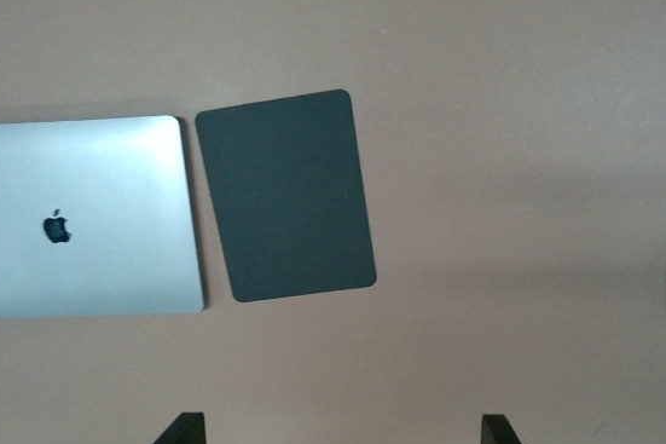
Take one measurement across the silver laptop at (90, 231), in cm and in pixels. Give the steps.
Physical span ≈ 21.1 cm
Edges: (87, 121), (93, 314)
Apparent span = √((93 − 87)² + (314 − 121)²) = 193 px
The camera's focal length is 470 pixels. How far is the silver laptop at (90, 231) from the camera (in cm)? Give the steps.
Depth = focal length × physical span ÷ apparent span = 470 × 21.1 ÷ 193 = 51.4 cm
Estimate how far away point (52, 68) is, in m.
0.472
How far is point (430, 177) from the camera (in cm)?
48.7
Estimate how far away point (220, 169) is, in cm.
49.0
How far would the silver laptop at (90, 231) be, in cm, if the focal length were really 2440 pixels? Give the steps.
Depth = focal length × physical span ÷ apparent span = 2440 × 21.1 ÷ 193 = 266.8 cm
